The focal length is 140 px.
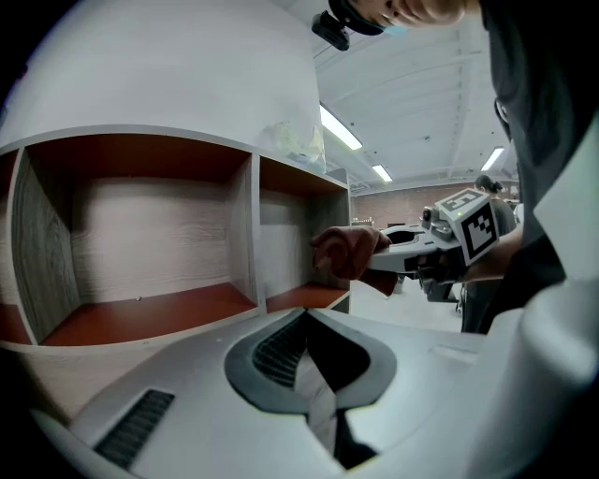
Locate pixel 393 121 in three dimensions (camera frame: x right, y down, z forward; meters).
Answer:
(1.455, -1.868, 1.613)

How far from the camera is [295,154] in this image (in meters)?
0.221

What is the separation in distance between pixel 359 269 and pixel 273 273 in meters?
0.228

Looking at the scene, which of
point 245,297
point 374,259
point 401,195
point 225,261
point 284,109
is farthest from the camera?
point 401,195

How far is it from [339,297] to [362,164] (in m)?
3.796

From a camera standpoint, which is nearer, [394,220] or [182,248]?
[182,248]

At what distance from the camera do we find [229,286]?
23.8 centimetres

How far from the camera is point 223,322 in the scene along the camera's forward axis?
0.462ft

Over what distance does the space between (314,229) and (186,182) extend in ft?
1.119

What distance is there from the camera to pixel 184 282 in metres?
0.206

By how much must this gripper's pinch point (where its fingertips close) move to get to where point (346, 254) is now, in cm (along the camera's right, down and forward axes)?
(5.2, -3.3, 7.3)

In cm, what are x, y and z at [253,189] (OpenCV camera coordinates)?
(-6.3, -6.4, 17.2)

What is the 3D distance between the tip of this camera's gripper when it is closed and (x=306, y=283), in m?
0.318

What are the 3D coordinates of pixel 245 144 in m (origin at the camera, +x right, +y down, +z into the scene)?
(-0.073, -0.122, 0.156)

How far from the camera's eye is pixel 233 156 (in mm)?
166

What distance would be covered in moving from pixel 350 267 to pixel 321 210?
0.255 metres

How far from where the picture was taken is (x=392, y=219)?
4.054 meters

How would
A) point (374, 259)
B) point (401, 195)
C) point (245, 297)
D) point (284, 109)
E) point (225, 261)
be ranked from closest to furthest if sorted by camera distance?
point (374, 259) < point (245, 297) < point (225, 261) < point (284, 109) < point (401, 195)

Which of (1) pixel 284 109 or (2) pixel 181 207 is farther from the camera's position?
(1) pixel 284 109

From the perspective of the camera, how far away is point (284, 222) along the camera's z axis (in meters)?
0.369

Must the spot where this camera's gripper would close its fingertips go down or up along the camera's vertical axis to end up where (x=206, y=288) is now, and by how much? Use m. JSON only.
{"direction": "down", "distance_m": 0.039}

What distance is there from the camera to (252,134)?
280mm

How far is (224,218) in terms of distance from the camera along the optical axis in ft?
0.849

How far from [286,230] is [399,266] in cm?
27.6

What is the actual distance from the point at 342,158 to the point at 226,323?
11.824ft

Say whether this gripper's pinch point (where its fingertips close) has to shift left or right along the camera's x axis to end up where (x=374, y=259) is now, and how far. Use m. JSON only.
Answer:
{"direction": "right", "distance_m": 0.088}
